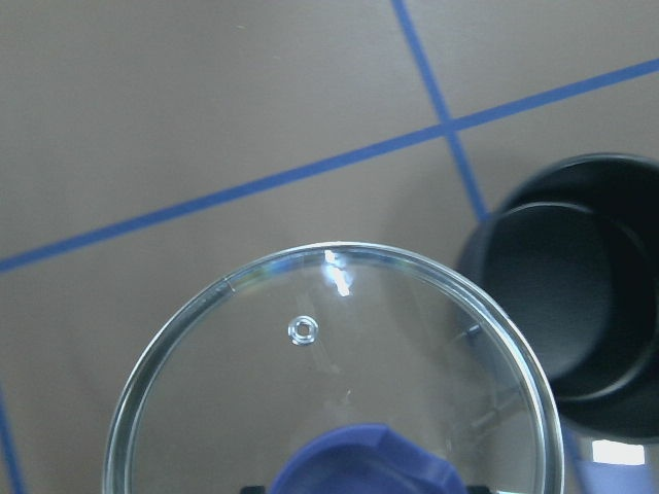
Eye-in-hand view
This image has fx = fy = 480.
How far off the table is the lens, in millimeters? roughly 370 mm
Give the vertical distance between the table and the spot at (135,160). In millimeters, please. roughly 0 mm
